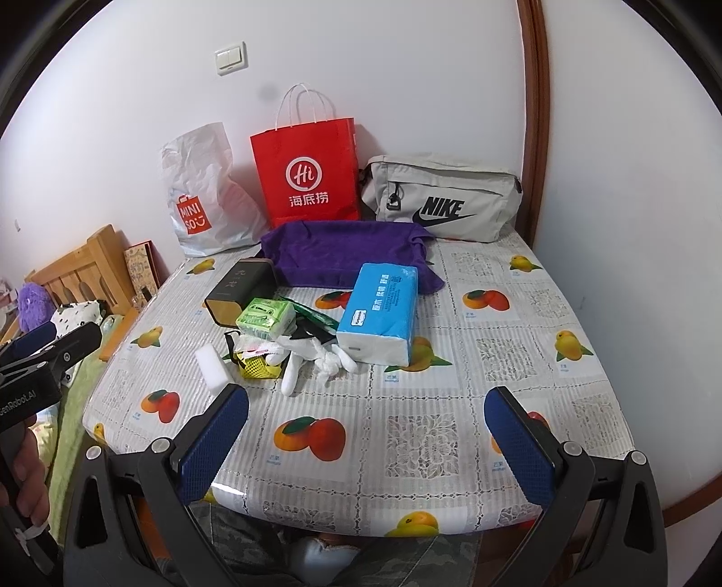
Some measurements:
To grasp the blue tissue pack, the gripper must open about 3.5 inches.
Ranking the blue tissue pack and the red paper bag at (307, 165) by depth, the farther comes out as the red paper bag.
